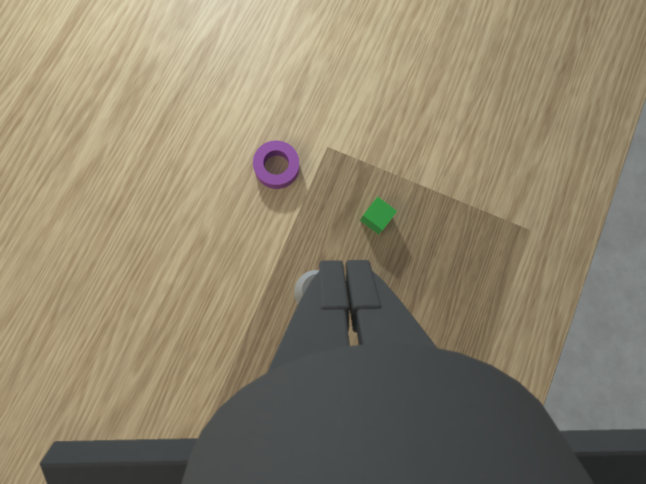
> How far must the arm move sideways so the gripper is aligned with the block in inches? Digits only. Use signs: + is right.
+2.6
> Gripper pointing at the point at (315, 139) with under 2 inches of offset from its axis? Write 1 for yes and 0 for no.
1
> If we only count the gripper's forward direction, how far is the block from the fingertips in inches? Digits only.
13.8
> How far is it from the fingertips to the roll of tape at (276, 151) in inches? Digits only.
16.2
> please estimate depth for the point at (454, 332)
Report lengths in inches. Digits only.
21.3
